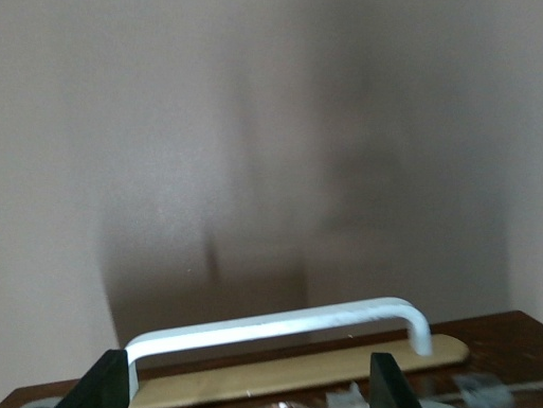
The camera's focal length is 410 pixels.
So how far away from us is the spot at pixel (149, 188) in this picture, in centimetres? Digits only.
34.4
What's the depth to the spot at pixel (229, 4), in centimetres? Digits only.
32.3
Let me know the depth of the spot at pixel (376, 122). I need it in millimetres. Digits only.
343
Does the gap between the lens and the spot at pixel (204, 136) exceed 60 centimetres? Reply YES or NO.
NO
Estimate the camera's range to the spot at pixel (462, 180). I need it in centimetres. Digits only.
35.4
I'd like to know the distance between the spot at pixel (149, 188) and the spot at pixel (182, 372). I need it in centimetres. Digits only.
16.5
